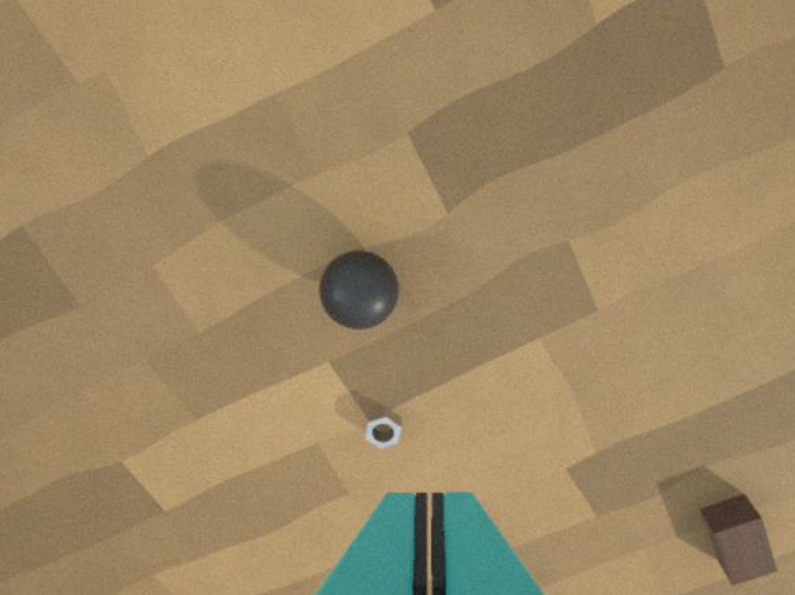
fingertip-to-block seen at [739, 539] displacement:
189 mm right, 193 mm down and 200 mm forward
finger alignment to point [237, 173]:
95 mm left and 29 mm up
the nut seen at [379, 435] distance from fingertips:
248 mm
